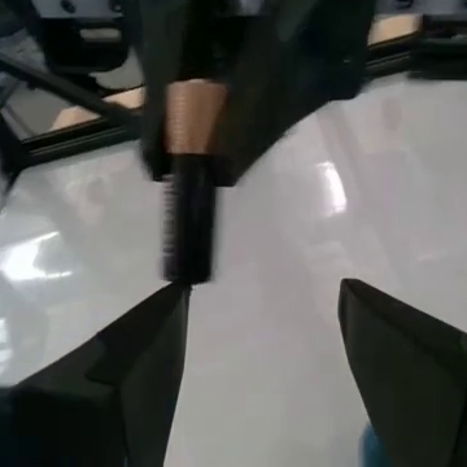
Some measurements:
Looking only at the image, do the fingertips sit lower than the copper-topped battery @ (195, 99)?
Yes.
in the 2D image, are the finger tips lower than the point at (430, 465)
No.
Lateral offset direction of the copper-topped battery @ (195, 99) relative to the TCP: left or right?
Left, that's it.
